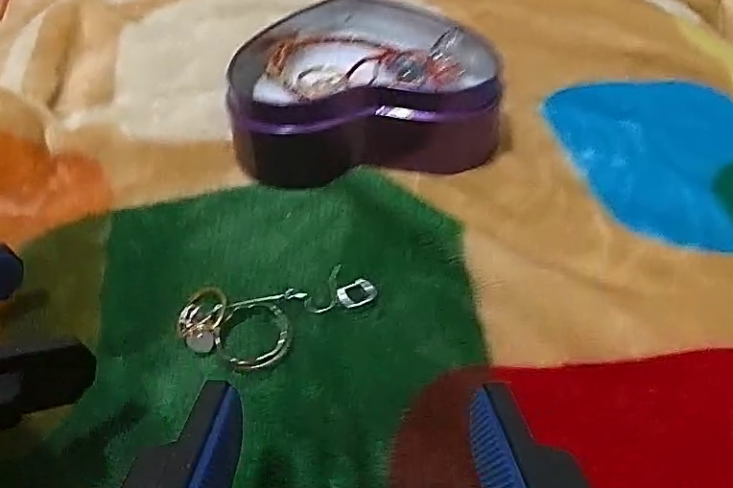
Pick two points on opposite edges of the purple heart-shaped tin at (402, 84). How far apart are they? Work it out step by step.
Real size ≈ 9.6 cm
Endpoints: (227, 101), (503, 75)
Apparent size = √((503 - 227)² + (101 - 75)²) = 277 px
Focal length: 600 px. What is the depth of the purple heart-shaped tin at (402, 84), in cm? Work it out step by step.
Distance = focal length · real size / apparent size = 600 · 9.6 / 277 = 20.8 cm
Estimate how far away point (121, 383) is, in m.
0.16
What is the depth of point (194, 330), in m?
0.17
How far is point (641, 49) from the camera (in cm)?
24.4
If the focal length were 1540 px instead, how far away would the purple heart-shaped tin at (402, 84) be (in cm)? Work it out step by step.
Distance = focal length · real size / apparent size = 1540 · 9.6 / 277 = 53.4 cm
